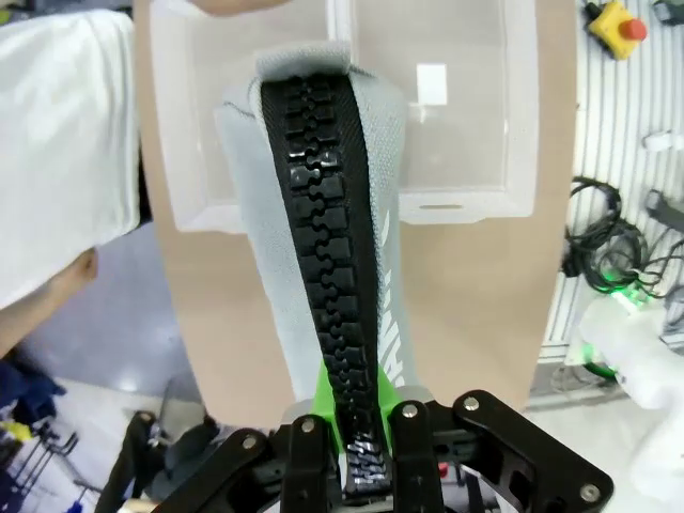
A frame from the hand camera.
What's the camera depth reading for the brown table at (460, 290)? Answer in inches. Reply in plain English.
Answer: Seen from the camera, the brown table at (460, 290) lies at a depth of 21.0 inches.
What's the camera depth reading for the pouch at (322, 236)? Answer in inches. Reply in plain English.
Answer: Seen from the camera, the pouch at (322, 236) lies at a depth of 3.9 inches.
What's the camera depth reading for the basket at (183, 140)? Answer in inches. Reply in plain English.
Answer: Seen from the camera, the basket at (183, 140) lies at a depth of 18.1 inches.
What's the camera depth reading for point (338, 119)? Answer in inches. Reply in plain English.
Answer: Seen from the camera, point (338, 119) lies at a depth of 3.7 inches.
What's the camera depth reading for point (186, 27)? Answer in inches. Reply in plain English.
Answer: Seen from the camera, point (186, 27) lies at a depth of 15.8 inches.
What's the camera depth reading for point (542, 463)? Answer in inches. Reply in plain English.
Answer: Seen from the camera, point (542, 463) lies at a depth of 3.1 inches.
